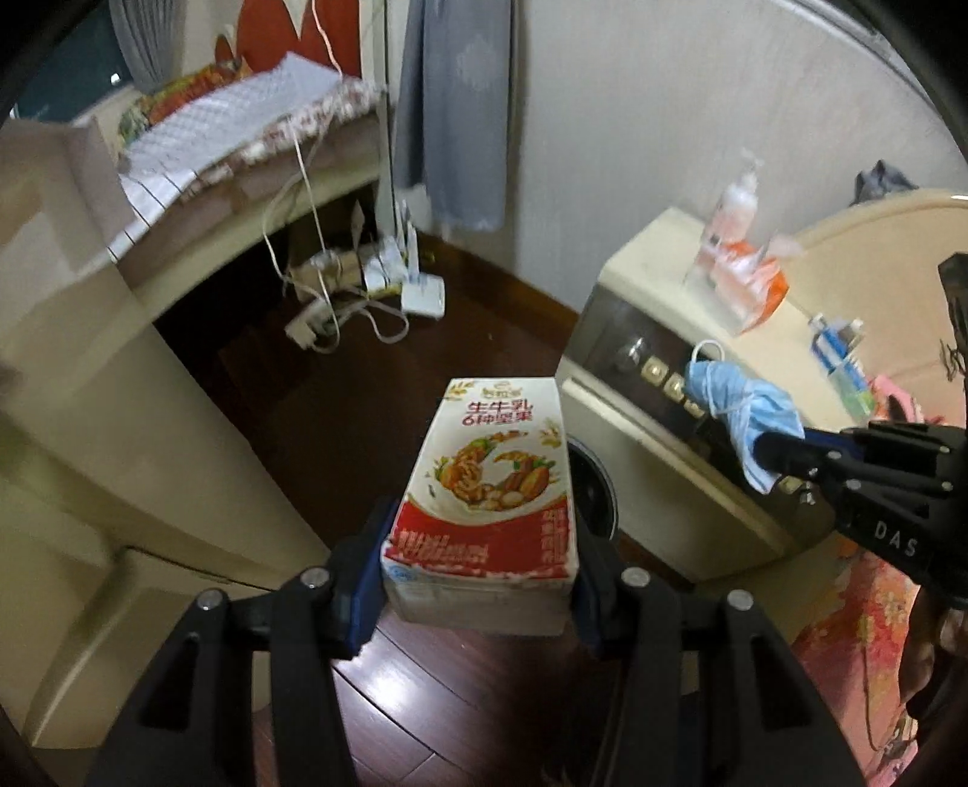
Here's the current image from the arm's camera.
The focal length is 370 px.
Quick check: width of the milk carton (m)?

~0.05 m

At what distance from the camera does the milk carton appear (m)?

~0.09 m

